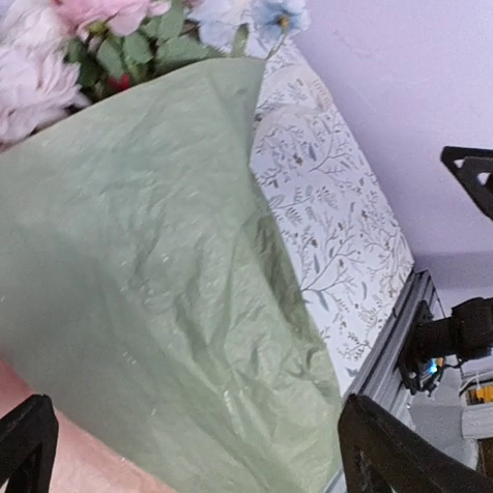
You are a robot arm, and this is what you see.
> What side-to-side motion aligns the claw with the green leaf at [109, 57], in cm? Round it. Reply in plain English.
Compared with the fingertips, the green leaf at [109, 57] sits off to the side by 6 centimeters left.
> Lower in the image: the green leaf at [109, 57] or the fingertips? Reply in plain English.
The fingertips are lower in the image.
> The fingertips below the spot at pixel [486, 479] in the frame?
No.
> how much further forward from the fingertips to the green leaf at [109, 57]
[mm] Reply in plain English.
Counting only the direction the gripper points, the green leaf at [109, 57] is ahead of the jaw tips by 168 millimeters.
